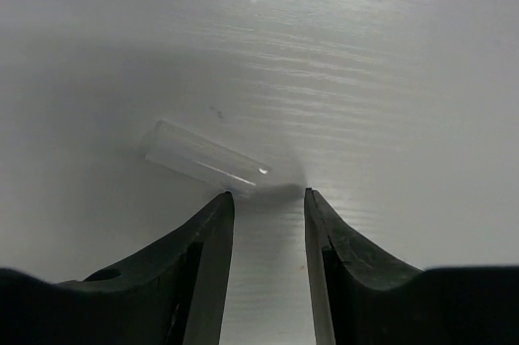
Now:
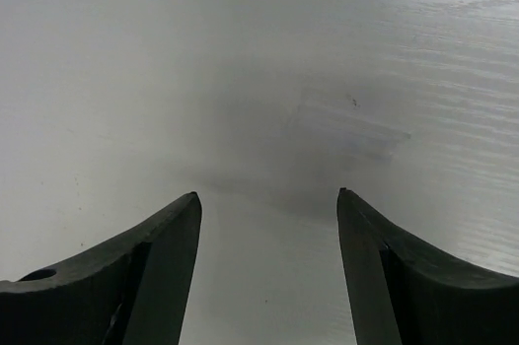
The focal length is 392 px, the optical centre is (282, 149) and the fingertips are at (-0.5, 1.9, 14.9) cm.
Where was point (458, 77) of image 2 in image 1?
[319, 84]
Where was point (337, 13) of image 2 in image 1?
[193, 17]
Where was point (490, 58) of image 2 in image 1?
[346, 65]
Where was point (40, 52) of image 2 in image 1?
out of view
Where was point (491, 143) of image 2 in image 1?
[351, 144]
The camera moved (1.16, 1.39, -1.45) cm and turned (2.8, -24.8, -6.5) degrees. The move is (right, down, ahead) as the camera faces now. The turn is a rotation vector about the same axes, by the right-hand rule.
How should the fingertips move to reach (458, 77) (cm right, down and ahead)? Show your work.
Match in image 1: (319, 84)
Lens distortion: small
With the camera's turn undone = (319, 84) rotated by (-2.8, 24.8, 6.5) degrees = (516, 111)
Shift in x = 516 − 458 = 58 px
Pixels from centre = 516 − 282 = 234 px
Depth = (focal length × move right − pixels from centre × move ahead) / shift = (392 × 1.16 − 234 × (-1.45)) / 58 = (454.72 − (-339.3)) / 58 = 794.02 / 58 = 13.7 cm
Right of the camera = (x − centre x) × depth / focal length = (458 − 282) × 13.7 / 392 = 6.2 cm
Down from the camera = (y − centre y) × depth / focal length = (77 − 149) × 13.7 / 392 = -2.5 cm
Offset = (right, down, depth) − fingertips = (6.2, -2.5, 13.7) − (-0.5, 1.9, 14.9) = (6.7, -4.4, -1.2) cm
Between the fingers? no
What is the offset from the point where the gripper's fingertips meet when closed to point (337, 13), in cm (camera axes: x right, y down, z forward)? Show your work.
Match in image 1: (193, 17)
Lens distortion: small
With the camera's turn undone = (193, 17) rotated by (-2.8, 24.8, 6.5) degrees = (380, 38)
Shift in x = 380 − 337 = 43 px
Pixels from centre = 380 − 282 = 98 px
Depth = (focal length × move right − pixels from centre × move ahead) / shift = (392 × 1.16 − 98 × (-1.45)) / 43 = (454.72 − (-142.1)) / 43 = 596.82 / 43 = 13.9 cm
Right of the camera = (x − centre x) × depth / focal length = (337 − 282) × 13.9 / 392 = 2.0 cm
Down from the camera = (y − centre y) × depth / focal length = (13 − 149) × 13.9 / 392 = -4.8 cm
Offset = (right, down, depth) − fingertips = (2.0, -4.8, 13.9) − (-0.5, 1.9, 14.9) = (2.5, -6.7, -1.0) cm
Between the fingers? no
